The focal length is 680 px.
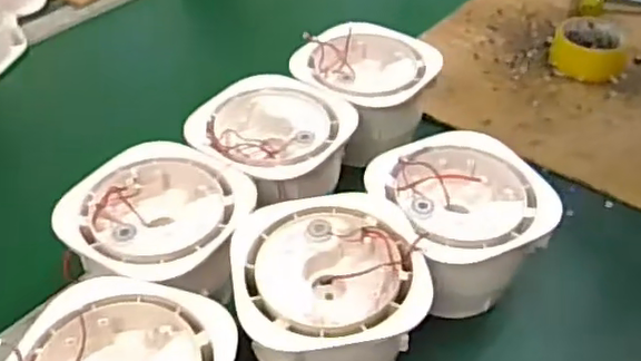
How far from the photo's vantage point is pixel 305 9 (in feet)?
6.43

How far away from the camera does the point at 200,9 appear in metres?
1.95

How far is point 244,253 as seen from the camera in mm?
507

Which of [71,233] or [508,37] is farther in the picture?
[508,37]

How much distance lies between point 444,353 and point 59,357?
0.30m

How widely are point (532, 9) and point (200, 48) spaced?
1.21 metres

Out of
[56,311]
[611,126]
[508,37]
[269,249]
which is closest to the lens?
[56,311]

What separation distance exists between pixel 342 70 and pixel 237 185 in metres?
0.21

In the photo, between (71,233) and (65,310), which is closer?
(65,310)

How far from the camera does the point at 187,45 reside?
6.520 feet

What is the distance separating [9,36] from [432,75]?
553mm

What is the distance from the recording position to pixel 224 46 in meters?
1.99

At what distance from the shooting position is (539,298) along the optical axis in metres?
0.57

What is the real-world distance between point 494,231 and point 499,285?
2.15 inches

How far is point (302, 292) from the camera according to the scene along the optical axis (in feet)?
1.61

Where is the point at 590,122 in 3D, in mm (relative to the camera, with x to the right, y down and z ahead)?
(311, -67, 783)

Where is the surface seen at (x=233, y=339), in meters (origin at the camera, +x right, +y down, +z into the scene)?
(-0.058, 0.105, 0.450)

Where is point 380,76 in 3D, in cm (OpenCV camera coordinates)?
(6.1, -10.7, 70.3)

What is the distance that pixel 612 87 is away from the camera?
0.84m

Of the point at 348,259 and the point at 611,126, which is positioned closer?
the point at 348,259

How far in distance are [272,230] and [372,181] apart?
100 millimetres

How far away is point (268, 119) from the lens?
646 millimetres

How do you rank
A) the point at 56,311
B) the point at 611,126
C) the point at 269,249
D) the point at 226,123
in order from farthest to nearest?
1. the point at 611,126
2. the point at 226,123
3. the point at 269,249
4. the point at 56,311
